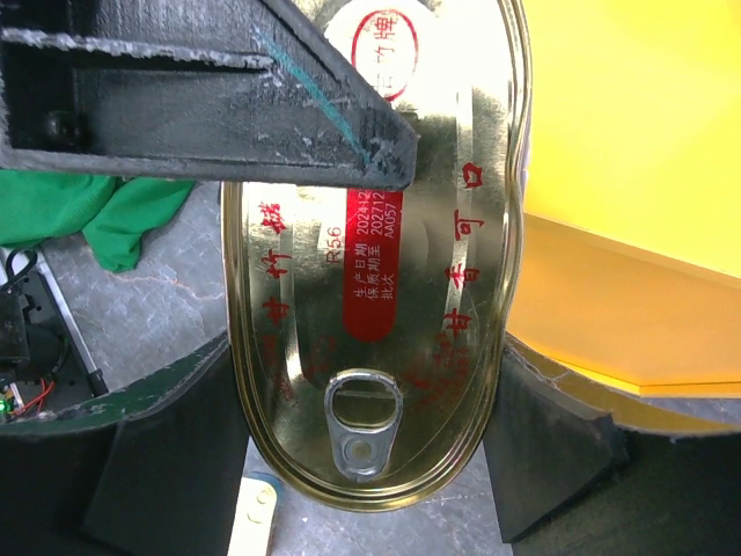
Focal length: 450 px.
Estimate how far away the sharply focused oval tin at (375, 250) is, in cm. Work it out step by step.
Actual span ≈ 6.7 cm
Edges: (224, 241), (518, 260)
Span in pixels = √((518 − 224)² + (260 − 241)²) = 295 px
Distance from the camera = focal length × actual span ÷ span in pixels = 450 × 6.7 ÷ 295 = 10.2 cm
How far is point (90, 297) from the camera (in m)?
0.540
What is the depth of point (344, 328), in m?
0.106
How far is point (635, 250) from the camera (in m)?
0.204
